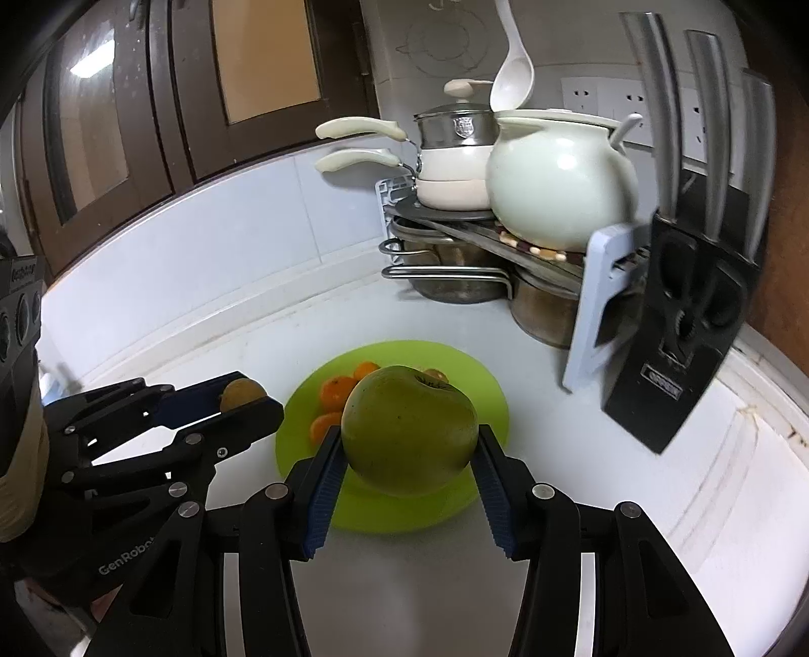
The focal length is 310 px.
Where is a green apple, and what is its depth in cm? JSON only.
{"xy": [408, 425], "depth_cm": 9.5}
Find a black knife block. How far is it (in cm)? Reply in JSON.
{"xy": [661, 402], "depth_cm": 19.9}
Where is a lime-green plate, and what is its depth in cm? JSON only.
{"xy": [363, 509], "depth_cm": 21.9}
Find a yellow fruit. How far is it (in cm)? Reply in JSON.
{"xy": [242, 391], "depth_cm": 13.4}
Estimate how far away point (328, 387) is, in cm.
29.6
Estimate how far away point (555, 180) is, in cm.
20.3
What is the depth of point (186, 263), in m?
0.406
